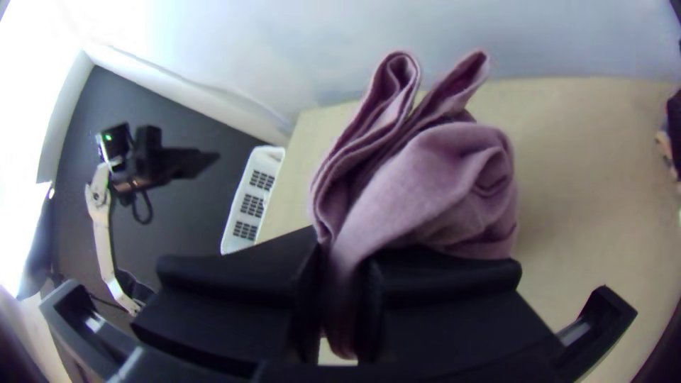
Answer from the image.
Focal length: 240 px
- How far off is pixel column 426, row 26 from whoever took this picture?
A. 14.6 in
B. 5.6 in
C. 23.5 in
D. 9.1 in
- A
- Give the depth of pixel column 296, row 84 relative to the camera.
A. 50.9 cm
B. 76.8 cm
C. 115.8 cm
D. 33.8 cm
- B
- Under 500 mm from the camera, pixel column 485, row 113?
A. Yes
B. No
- A
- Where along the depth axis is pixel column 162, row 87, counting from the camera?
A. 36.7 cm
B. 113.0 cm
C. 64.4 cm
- B
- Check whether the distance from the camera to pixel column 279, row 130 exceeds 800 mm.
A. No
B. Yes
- B
